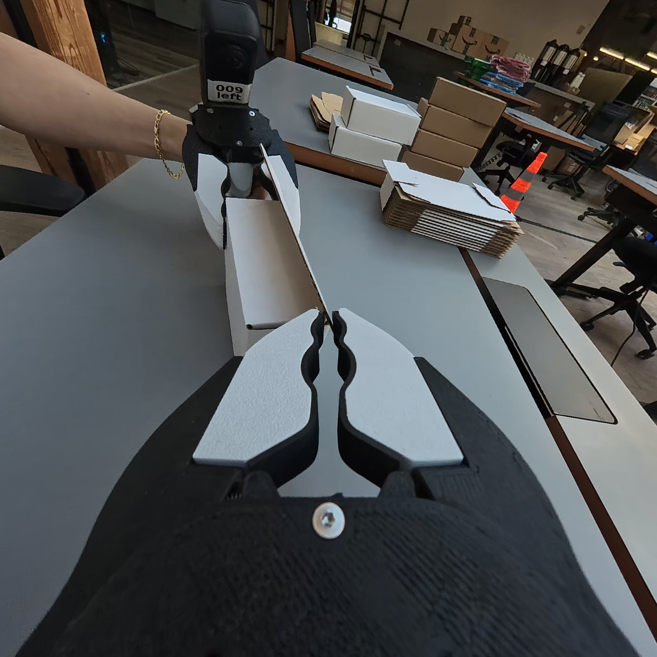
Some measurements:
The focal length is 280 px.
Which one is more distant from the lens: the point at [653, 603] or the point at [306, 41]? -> point at [306, 41]
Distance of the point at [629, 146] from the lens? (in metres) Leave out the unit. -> 3.666
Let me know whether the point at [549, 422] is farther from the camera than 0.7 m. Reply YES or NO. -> NO
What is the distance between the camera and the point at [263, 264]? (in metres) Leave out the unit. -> 0.197
